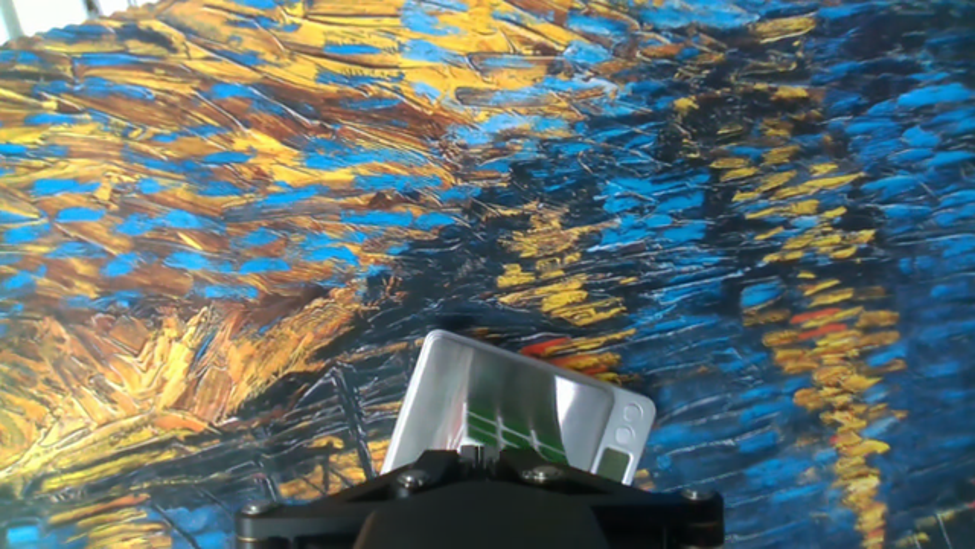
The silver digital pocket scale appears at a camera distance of 14.0 in.
